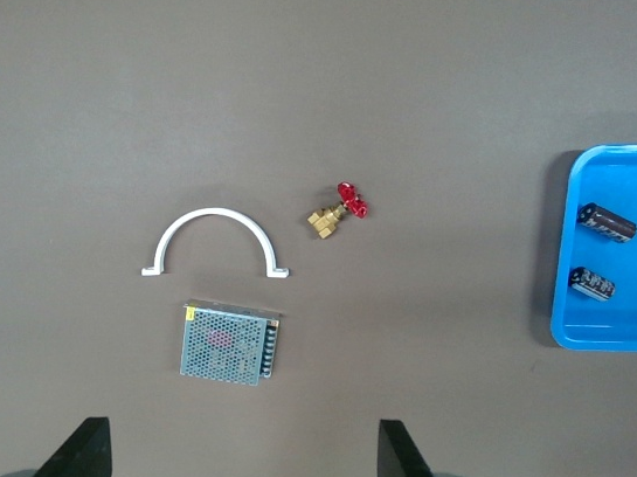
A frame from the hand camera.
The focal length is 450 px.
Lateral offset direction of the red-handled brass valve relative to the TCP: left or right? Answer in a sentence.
Relative to my fingers, the red-handled brass valve is on my right.
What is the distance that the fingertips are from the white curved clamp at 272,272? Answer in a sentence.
The distance from the fingertips to the white curved clamp at 272,272 is 44.6 centimetres.
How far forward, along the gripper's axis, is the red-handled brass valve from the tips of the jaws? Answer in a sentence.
The along-axis distance from the fingertips to the red-handled brass valve works out to 43.3 centimetres.
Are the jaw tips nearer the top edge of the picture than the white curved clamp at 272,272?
No.
